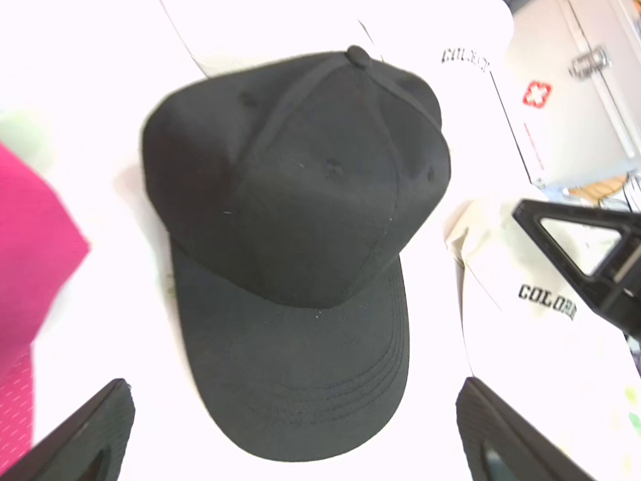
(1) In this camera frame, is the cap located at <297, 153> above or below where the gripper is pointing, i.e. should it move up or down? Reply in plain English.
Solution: Up, as the camera sees it.
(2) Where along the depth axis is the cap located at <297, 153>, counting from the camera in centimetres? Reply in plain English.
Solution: The cap located at <297, 153> sits about 16 centimetres away.
